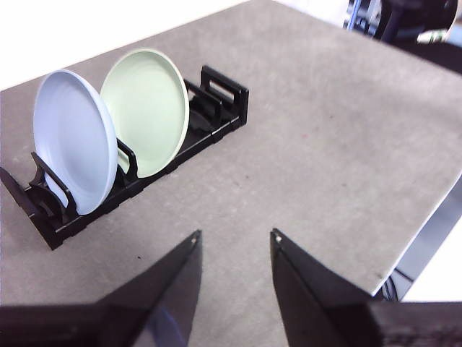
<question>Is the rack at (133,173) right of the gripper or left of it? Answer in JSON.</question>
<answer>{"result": "left"}</answer>
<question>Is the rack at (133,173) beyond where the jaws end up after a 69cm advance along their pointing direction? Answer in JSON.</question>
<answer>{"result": false}</answer>
